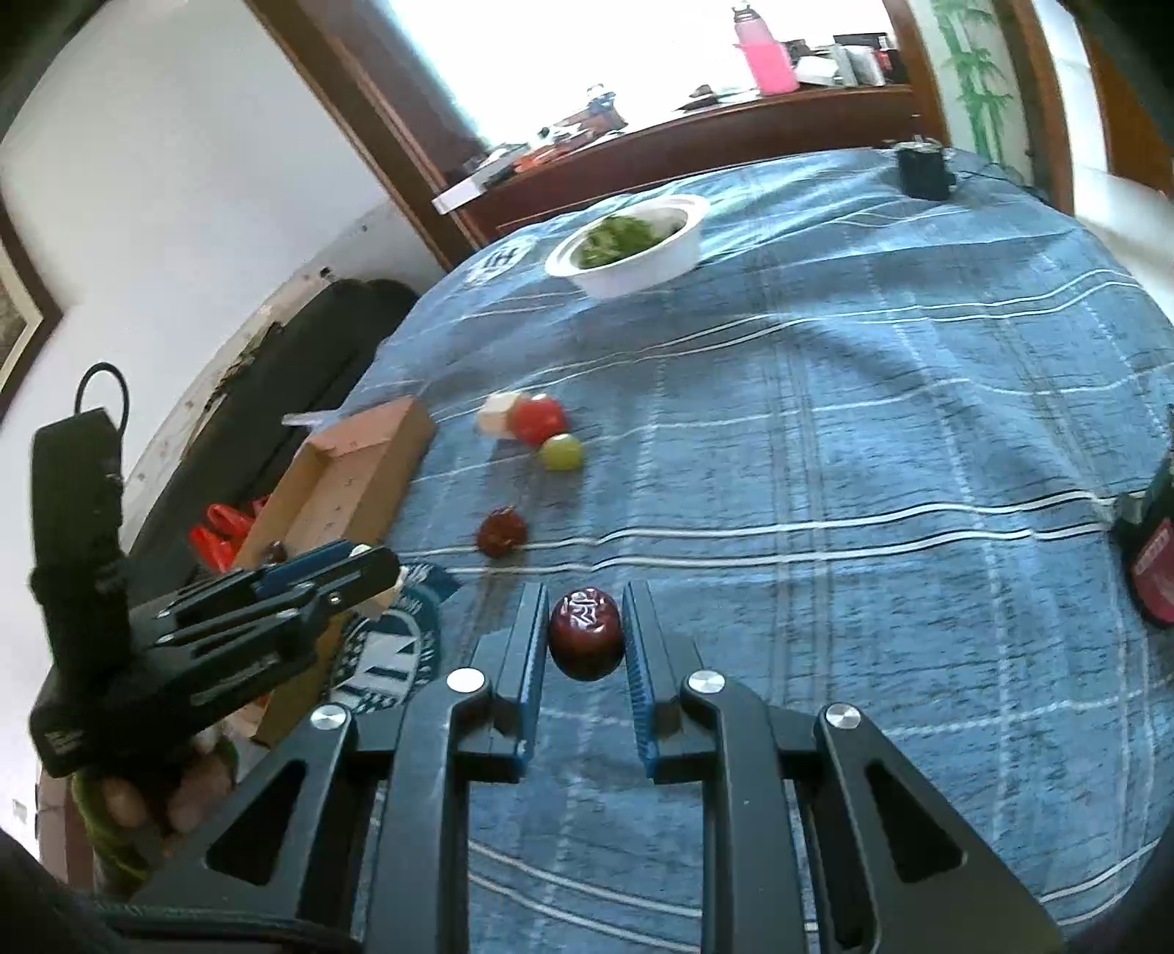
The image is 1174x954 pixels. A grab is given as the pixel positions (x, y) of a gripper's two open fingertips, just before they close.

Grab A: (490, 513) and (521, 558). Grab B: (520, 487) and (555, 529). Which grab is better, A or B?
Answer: A

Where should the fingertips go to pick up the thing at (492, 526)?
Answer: [[478, 516], [533, 557]]

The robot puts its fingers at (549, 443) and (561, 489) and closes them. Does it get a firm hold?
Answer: No

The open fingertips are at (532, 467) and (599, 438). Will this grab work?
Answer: Yes

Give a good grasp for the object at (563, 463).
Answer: [[531, 470], [600, 443]]

